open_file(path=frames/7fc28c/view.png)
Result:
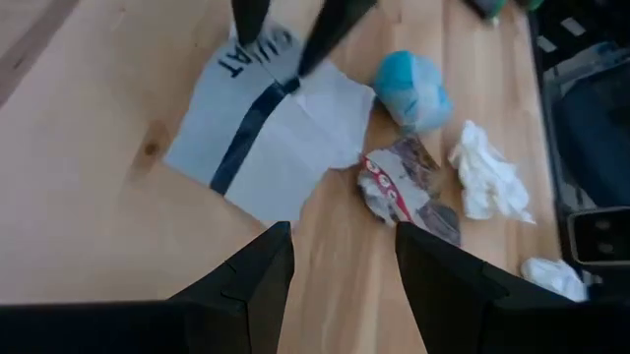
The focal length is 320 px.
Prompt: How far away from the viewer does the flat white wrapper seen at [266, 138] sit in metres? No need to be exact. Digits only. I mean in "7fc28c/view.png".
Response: 0.15

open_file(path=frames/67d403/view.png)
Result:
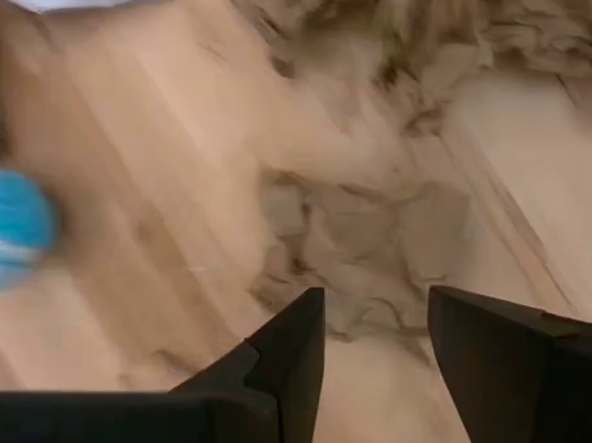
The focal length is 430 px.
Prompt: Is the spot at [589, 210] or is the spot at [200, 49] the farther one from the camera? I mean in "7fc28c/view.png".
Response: spot at [589, 210]

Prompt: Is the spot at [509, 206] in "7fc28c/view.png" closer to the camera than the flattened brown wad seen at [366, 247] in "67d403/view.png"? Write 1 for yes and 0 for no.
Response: 0

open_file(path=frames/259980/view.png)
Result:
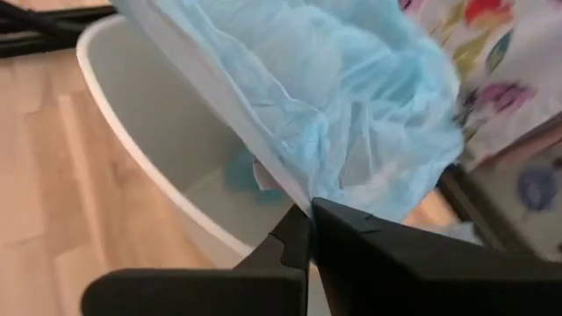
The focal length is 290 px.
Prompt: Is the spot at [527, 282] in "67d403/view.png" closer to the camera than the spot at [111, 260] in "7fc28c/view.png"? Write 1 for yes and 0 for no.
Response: 0

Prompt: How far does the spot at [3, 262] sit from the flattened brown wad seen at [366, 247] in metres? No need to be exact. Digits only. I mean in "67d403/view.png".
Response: 0.14

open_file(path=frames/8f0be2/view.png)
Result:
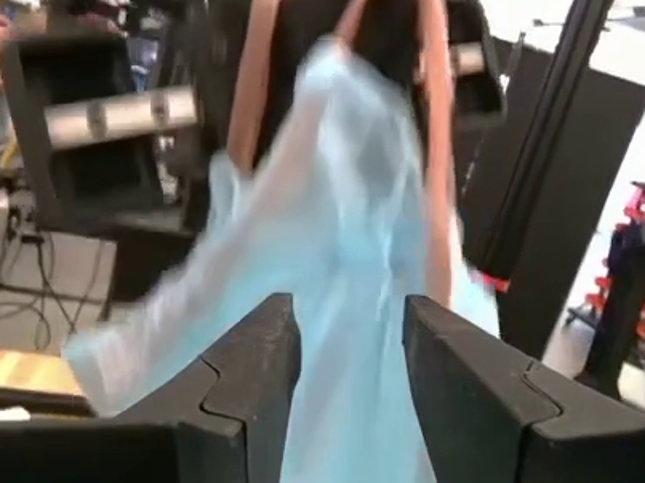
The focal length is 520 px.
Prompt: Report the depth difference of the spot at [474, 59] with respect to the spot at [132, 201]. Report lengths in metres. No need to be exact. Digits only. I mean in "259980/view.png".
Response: 0.73

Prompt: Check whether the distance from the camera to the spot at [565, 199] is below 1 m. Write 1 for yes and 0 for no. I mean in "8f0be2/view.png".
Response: 0

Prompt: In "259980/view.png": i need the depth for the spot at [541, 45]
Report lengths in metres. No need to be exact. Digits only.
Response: 0.94

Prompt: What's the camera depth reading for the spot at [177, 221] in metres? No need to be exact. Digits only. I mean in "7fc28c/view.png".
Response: 0.13

